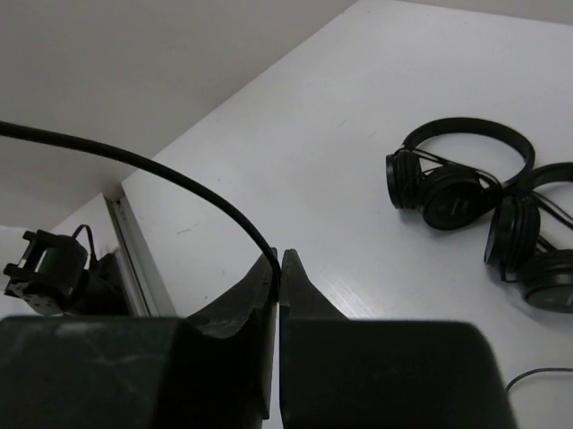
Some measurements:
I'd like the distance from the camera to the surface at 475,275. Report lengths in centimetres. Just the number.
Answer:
35.1
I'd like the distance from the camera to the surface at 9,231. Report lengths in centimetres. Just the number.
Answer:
41.1
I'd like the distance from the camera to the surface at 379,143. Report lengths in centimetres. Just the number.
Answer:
51.2
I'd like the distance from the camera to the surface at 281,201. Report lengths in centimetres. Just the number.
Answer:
51.8
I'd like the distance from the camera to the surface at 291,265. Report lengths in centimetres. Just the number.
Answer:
12.0
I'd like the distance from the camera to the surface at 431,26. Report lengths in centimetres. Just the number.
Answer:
63.7
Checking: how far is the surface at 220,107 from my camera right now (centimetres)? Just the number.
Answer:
75.8
